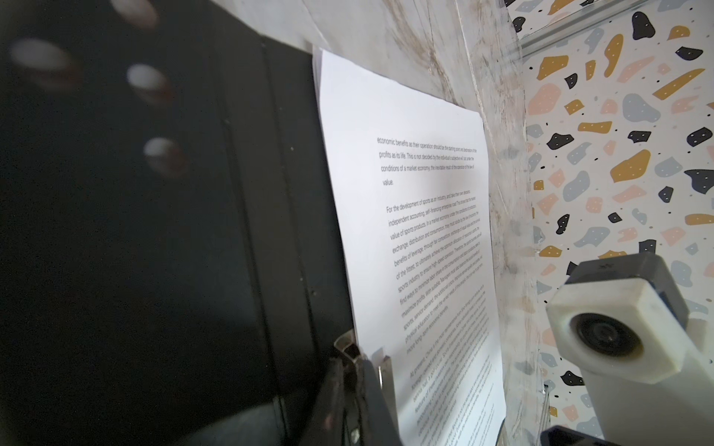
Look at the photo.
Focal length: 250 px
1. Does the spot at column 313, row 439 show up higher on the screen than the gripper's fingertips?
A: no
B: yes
A
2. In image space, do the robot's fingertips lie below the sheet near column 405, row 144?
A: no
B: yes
B
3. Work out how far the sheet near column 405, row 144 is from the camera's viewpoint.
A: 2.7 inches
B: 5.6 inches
B
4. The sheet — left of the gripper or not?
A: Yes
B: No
B
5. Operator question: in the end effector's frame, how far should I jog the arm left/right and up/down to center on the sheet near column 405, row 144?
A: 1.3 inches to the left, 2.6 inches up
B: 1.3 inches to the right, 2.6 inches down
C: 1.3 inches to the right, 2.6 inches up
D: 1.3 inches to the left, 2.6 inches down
C
